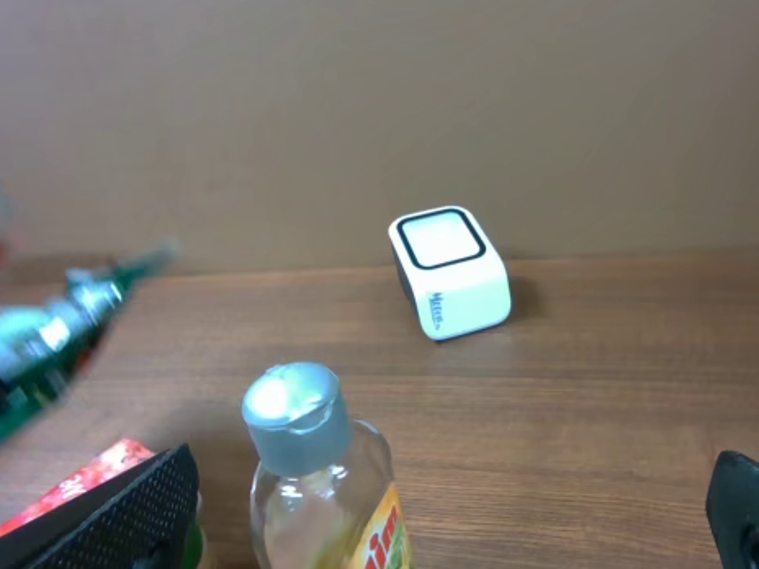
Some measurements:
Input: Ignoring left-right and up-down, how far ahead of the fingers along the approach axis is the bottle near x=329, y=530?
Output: Still 53 millimeters.
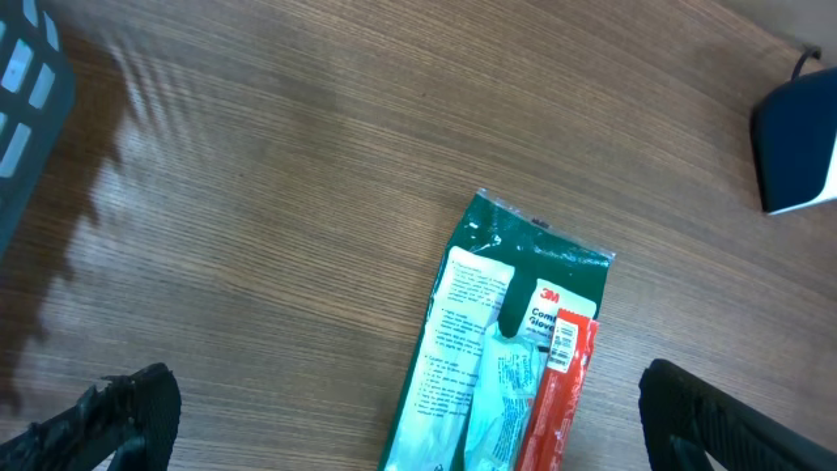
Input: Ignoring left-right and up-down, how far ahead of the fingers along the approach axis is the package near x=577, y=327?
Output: Still 189 millimeters.
